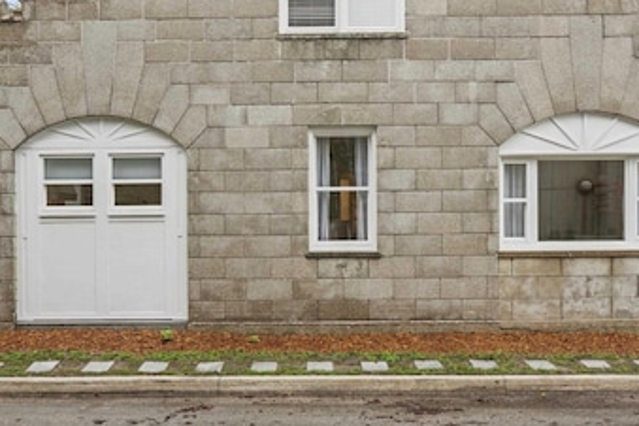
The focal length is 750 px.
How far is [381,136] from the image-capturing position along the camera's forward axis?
9784 mm

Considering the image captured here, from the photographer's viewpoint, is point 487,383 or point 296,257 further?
point 296,257

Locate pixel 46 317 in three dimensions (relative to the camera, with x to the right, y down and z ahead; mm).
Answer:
(-3579, 1352, 10057)

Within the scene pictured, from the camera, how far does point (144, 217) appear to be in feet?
32.6

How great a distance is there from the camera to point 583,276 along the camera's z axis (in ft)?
32.7

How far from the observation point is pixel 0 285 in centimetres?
995

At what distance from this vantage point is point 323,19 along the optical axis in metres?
9.86

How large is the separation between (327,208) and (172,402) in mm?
3445

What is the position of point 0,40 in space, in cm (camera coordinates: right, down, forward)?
(-415, -225, 966)

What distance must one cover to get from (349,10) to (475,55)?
1.76m

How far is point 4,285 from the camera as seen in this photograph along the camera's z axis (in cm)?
995

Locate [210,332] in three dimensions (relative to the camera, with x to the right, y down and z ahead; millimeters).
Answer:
(-1409, 1524, 9915)

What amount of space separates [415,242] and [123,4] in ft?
16.1

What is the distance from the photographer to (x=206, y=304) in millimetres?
9943

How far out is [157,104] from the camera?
31.9 feet

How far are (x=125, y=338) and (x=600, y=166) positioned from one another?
6.54 m

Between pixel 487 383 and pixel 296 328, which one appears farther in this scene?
pixel 296 328

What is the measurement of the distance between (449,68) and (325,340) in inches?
150

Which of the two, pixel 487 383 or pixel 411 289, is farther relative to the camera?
pixel 411 289

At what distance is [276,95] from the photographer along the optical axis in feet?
31.9

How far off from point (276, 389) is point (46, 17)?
5.59 meters
